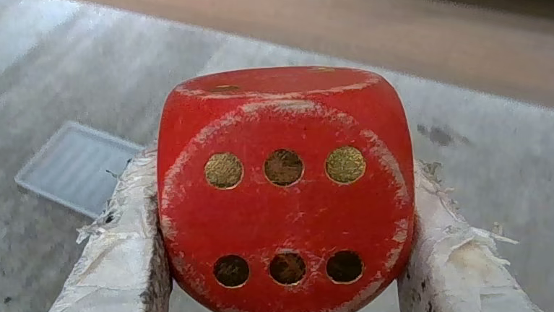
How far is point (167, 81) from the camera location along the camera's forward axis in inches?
42.49

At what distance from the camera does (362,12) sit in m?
1.258

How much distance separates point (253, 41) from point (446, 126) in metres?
0.516

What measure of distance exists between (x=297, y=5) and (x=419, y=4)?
1.039 ft

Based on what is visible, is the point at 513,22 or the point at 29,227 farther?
the point at 513,22

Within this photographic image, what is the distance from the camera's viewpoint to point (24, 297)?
2.501 ft

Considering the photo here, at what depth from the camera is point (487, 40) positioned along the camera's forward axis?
115.8 cm

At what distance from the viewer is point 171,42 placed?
1213 millimetres

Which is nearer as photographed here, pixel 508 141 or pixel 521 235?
pixel 521 235

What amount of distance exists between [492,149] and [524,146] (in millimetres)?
62

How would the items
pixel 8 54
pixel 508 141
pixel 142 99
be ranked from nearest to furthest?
pixel 508 141 → pixel 142 99 → pixel 8 54

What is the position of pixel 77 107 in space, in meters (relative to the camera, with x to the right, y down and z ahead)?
(-0.473, -0.114, 1.070)

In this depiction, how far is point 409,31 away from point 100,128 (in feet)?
2.562

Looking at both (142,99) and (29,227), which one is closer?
(29,227)

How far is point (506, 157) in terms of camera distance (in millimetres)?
928

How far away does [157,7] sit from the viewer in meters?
1.329

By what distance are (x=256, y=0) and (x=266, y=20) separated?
0.103 metres

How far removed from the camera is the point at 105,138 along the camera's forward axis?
99.5 cm

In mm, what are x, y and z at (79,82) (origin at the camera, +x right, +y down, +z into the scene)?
(-494, -182, 1129)

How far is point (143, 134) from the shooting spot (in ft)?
3.247

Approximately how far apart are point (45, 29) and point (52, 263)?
77.6 centimetres

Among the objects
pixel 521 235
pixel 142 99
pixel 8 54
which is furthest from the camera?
pixel 8 54

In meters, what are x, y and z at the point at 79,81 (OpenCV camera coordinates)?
(-0.493, -0.187, 1.133)
